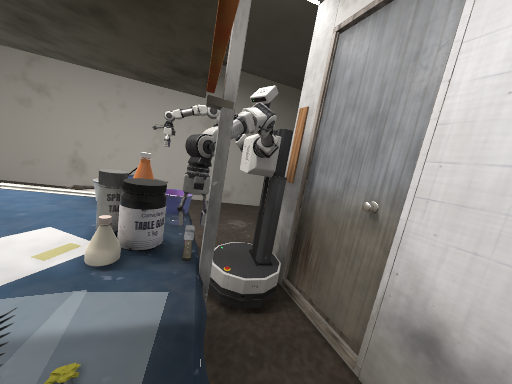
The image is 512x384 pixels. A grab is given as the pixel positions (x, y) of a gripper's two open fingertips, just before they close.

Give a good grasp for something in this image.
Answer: [[179, 250], [195, 251]]

